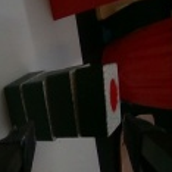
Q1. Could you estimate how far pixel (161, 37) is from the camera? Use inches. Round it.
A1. 11

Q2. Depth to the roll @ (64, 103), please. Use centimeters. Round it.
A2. 17

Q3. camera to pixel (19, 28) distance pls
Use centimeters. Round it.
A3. 21

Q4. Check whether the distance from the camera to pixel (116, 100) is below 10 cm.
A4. no

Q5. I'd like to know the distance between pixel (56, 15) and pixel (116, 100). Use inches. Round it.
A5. 5

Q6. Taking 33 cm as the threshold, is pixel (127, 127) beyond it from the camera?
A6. no

